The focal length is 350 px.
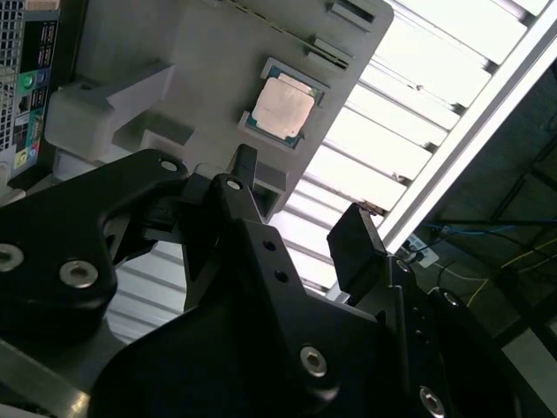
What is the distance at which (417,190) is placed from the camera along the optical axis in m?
0.349

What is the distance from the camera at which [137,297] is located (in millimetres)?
428

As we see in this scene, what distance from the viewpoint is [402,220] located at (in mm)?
366

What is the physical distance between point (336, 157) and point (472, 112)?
0.412 feet

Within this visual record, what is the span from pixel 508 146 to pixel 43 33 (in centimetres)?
133.1

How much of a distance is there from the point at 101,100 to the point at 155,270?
0.265 m

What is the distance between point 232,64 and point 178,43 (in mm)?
46

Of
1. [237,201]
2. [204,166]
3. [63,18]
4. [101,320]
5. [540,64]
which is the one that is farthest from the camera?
[540,64]

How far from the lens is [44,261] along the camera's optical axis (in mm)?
61

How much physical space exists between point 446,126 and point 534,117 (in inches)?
42.65

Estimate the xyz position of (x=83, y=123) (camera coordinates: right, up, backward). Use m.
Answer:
(-0.097, 0.042, -0.172)

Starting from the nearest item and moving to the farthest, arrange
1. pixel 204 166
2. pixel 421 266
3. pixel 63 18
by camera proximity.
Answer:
1. pixel 204 166
2. pixel 63 18
3. pixel 421 266

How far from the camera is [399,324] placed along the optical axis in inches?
3.33

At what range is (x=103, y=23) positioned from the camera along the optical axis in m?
0.272

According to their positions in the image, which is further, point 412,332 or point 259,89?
point 259,89

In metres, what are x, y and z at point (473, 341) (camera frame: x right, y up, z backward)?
(0.053, -0.036, -0.095)

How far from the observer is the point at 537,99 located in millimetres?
1101

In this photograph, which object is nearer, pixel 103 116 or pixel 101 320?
pixel 101 320

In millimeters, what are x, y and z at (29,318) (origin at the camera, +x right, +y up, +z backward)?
(-40, -18, -55)

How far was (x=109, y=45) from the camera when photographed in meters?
0.281

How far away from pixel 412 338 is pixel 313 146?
0.841 ft

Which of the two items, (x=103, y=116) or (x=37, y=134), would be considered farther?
(x=37, y=134)

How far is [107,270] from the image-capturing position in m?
0.065
